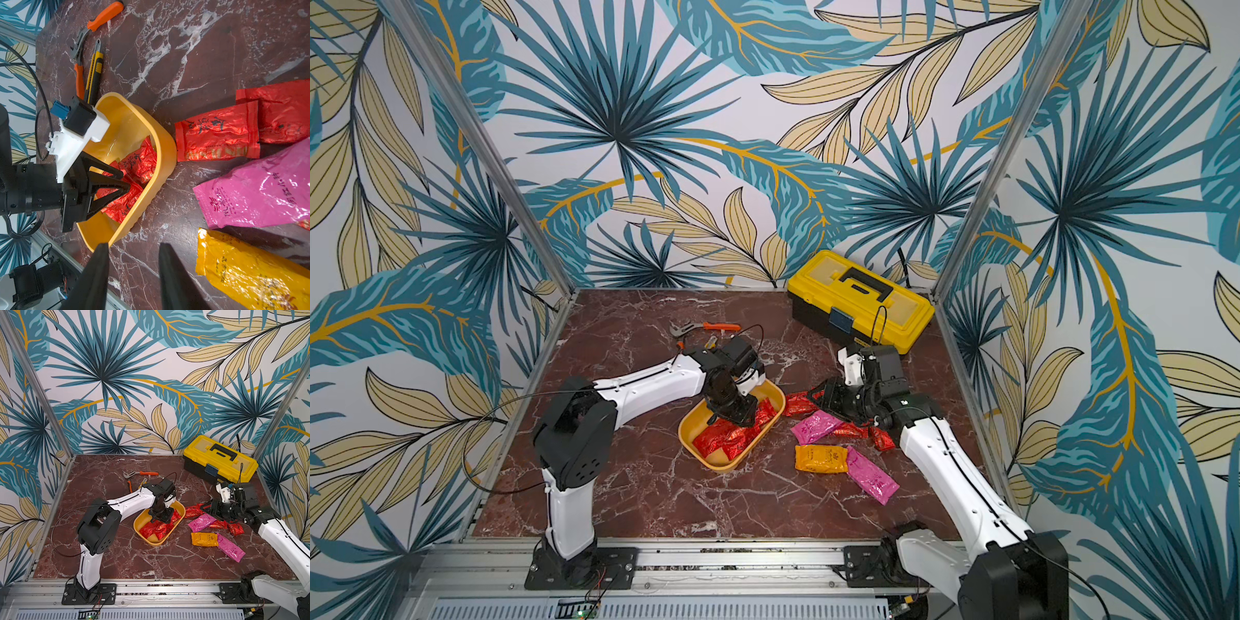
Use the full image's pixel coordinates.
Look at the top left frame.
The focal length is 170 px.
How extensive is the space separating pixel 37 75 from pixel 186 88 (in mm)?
651

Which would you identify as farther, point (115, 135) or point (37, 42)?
point (37, 42)

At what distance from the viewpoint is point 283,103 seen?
0.586ft

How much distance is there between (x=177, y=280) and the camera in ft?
0.23

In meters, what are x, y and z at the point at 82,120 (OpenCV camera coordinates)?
(-0.080, -0.035, 0.182)

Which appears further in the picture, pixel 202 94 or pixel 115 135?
pixel 115 135

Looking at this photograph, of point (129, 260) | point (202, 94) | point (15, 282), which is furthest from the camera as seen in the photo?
point (15, 282)

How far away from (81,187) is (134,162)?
3.83 inches

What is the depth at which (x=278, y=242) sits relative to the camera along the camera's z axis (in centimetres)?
20.4

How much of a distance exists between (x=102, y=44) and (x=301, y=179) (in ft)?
1.33

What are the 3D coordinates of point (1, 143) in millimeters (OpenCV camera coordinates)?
(-134, -10, 135)

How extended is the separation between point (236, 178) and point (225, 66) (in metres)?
0.13

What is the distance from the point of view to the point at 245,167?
18.4cm

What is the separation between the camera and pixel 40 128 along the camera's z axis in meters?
0.61

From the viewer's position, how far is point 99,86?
15.14 inches

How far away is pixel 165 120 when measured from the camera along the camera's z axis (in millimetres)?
285

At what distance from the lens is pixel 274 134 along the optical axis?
189mm
